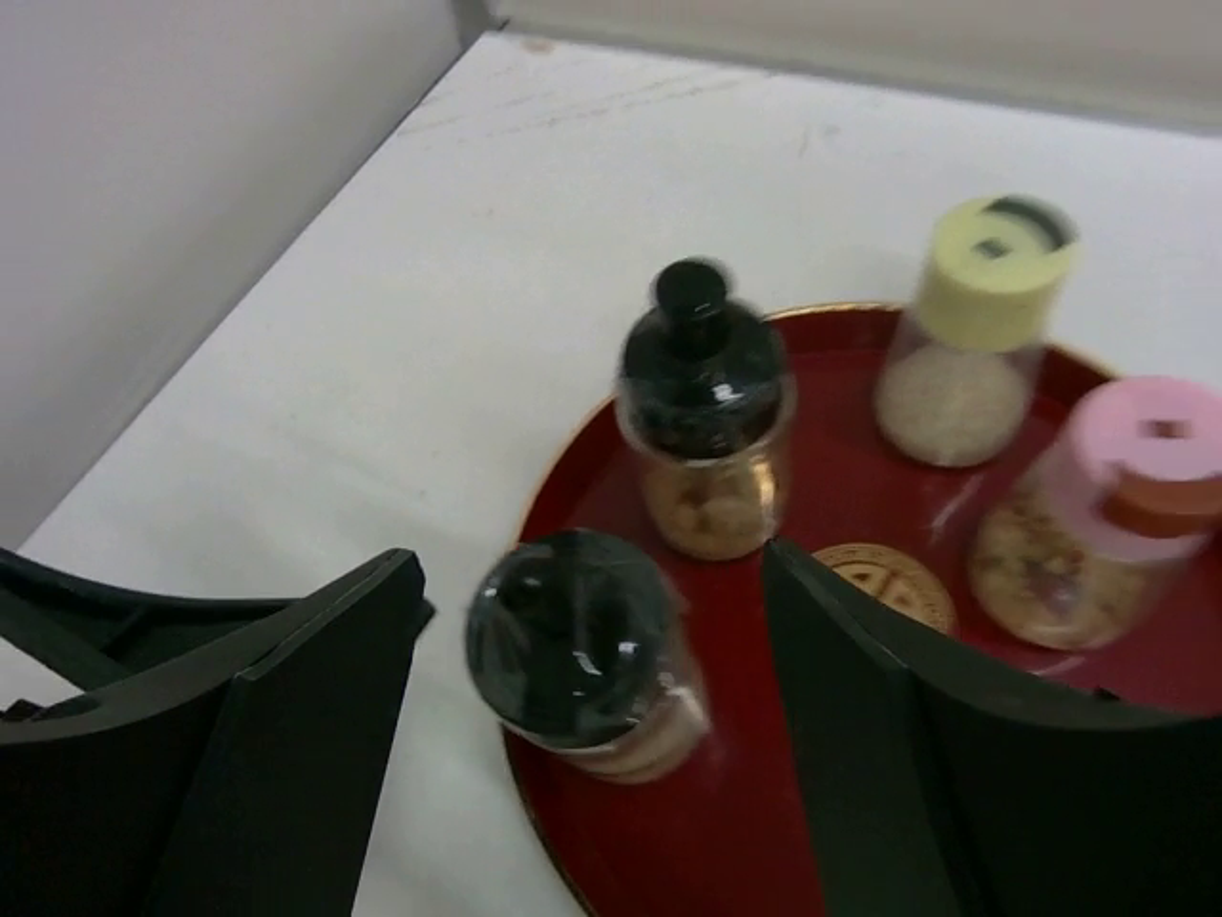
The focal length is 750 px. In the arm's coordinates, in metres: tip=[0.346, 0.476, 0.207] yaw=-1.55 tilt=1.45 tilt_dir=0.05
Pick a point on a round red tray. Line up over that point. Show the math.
Round red tray: pixel (707, 841)
Going straight down, the gripper lands at: (648, 673)
Offset right in the image ≈ 0.003 m
Offset up in the image ≈ -0.030 m
Image right, in the arm's axes = (cos(yaw), sin(yaw)) = (cos(-1.55), sin(-1.55)) = (0.021, -1.000)
Image up, in the arm's axes = (-sin(yaw), cos(yaw)) = (1.000, 0.021)
Move = offset right × image right + offset up × image up = 0.003 × (0.021, -1.000) + (-0.030) × (1.000, 0.021) = (-0.030, -0.004) m
Goal = tip + move = (0.346, 0.476) + (-0.030, -0.004) = (0.316, 0.472) m
Length of the move = √((-0.030)² + (-0.004)²) = 0.030 m
Lined up before moving (within 0.02 m)? 0.030 ≥ 0.02, so no
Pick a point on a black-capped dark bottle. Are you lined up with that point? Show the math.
Black-capped dark bottle: pixel (707, 392)
Going straight down, the gripper lands at: (648, 673)
Offset right in the image ≈ 0.024 m
Offset up in the image ≈ 0.089 m
Image right, in the arm's axes = (cos(yaw), sin(yaw)) = (cos(-1.55), sin(-1.55)) = (0.021, -1.000)
Image up, in the arm's axes = (-sin(yaw), cos(yaw)) = (1.000, 0.021)
Move = offset right × image right + offset up × image up = 0.024 × (0.021, -1.000) + 0.089 × (1.000, 0.021) = (0.090, -0.022) m
Goal = tip + move = (0.346, 0.476) + (0.090, -0.022) = (0.436, 0.454) m
Length of the move = √(0.090² + (-0.022)²) = 0.093 m
Lined up (within 0.02 m)? 0.093 ≥ 0.02, so no
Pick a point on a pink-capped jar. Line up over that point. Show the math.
Pink-capped jar: pixel (1075, 554)
Going straight down, the gripper lands at: (648, 673)
Offset right in the image ≈ 0.134 m
Offset up in the image ≈ 0.040 m
Image right, in the arm's axes = (cos(yaw), sin(yaw)) = (cos(-1.55), sin(-1.55)) = (0.021, -1.000)
Image up, in the arm's axes = (-sin(yaw), cos(yaw)) = (1.000, 0.021)
Move = offset right × image right + offset up × image up = 0.134 × (0.021, -1.000) + 0.040 × (1.000, 0.021) = (0.043, -0.133) m
Goal = tip + move = (0.346, 0.476) + (0.043, -0.133) = (0.389, 0.343) m
Length of the move = √(0.043² + (-0.133)²) = 0.140 m
Lined up before moving (within 0.02 m)? 0.140 ≥ 0.02, so no
